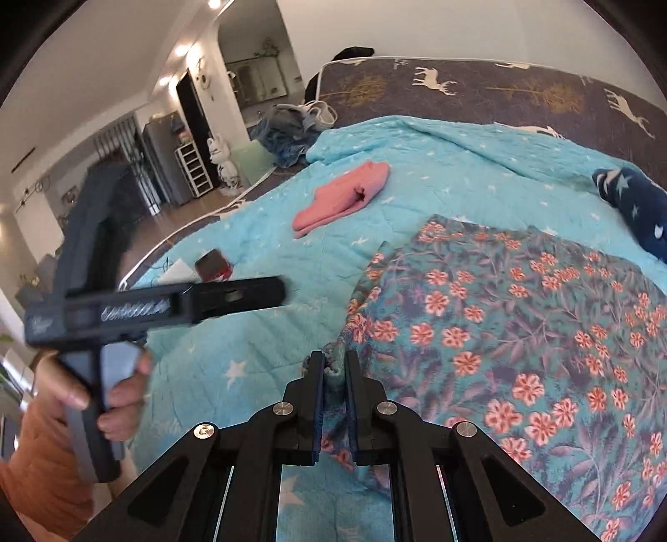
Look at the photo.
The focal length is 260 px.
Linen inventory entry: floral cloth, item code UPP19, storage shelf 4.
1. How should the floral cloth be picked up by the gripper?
Pinch a fold and lift gently.
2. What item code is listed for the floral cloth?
The floral cloth's item code is UPP19.
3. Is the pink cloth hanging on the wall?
No, it's lying on the bed.
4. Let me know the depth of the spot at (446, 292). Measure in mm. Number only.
179
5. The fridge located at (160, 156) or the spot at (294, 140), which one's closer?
spot at (294, 140)
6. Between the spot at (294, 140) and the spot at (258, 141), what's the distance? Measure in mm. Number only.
186
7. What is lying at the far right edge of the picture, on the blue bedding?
It is a navy blue piece of fabric with a pattern of light stars.
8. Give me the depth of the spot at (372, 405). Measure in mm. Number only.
78
